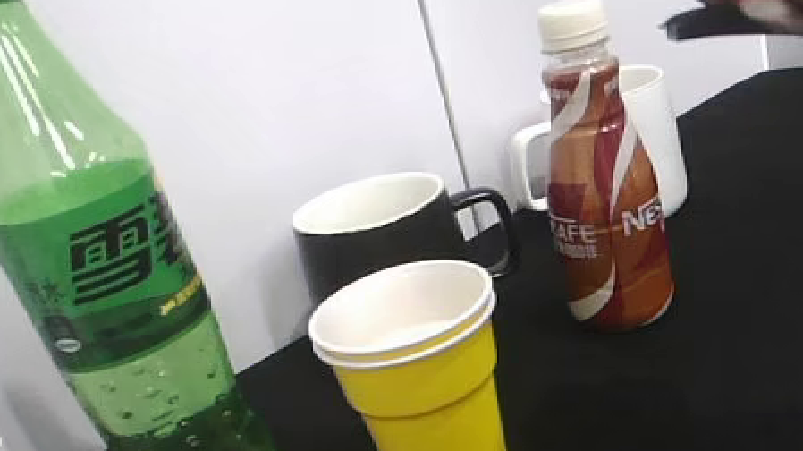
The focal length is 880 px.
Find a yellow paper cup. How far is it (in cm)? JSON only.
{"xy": [412, 391], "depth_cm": 31.4}
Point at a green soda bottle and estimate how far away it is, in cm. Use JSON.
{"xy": [102, 276], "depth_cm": 30.0}
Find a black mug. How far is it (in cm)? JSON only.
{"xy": [388, 229], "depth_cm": 42.4}
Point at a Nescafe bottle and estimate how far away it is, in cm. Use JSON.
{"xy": [603, 176], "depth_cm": 41.5}
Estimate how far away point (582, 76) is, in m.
0.406
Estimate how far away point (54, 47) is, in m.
0.299
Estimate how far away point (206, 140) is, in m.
0.463
